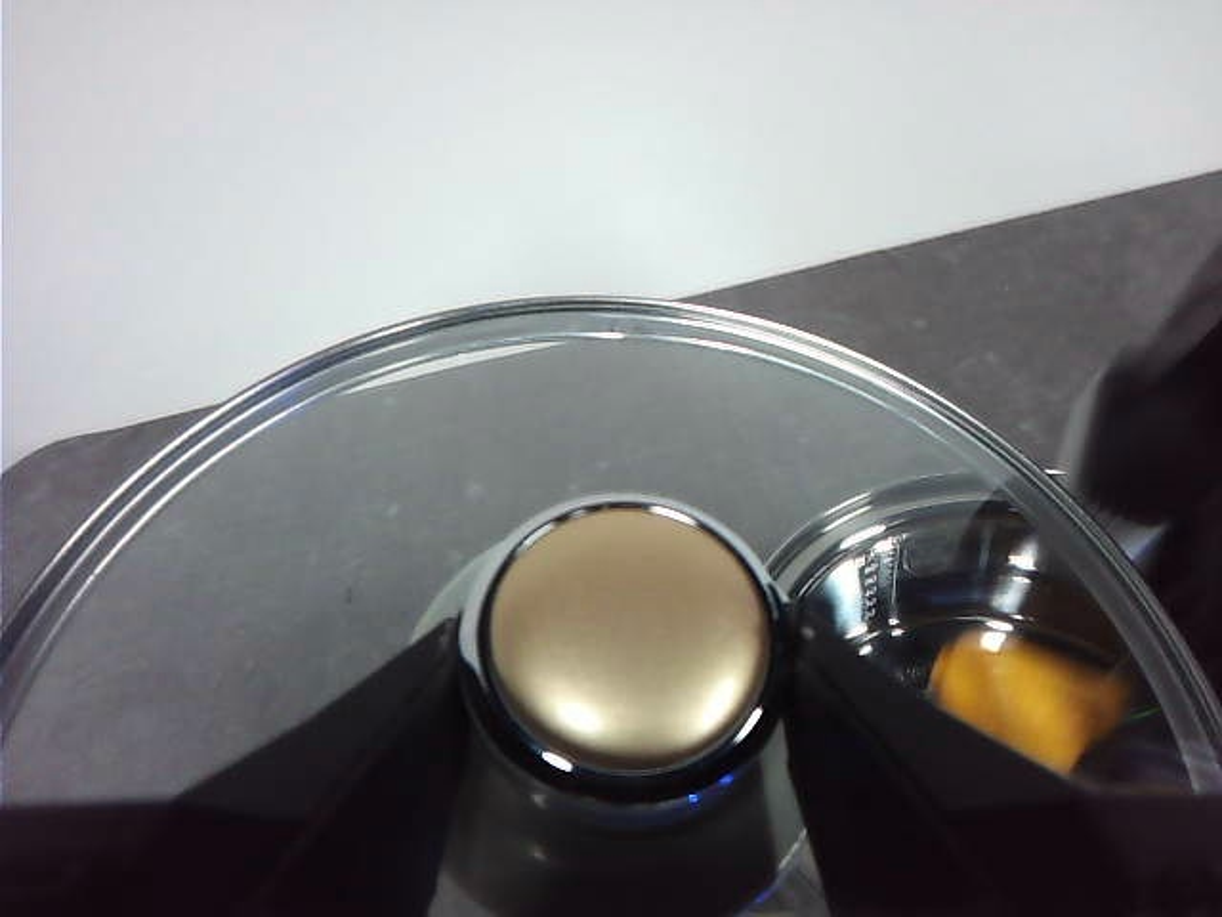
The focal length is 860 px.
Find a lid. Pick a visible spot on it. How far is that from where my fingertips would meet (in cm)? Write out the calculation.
Where the fingertips would meet: pixel (624, 634), depth ≈ 13.3 cm
Lid: pixel (569, 545), depth ≈ 11.0 cm
Forward = object depth - fingertip depth = 11.0 - 13.3 = -2.3 cm
Right of the fingertips ≈ -0.7 cm
Down from the fingertips ≈ -1.6 cm
Straight-line distance = √(forward² + right² + down²) = √((-2.3)² + (-0.7)² + (-1.6)²) = 2.9 cm
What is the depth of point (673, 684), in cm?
10.1
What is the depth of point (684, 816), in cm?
10.5
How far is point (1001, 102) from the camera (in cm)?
80.2
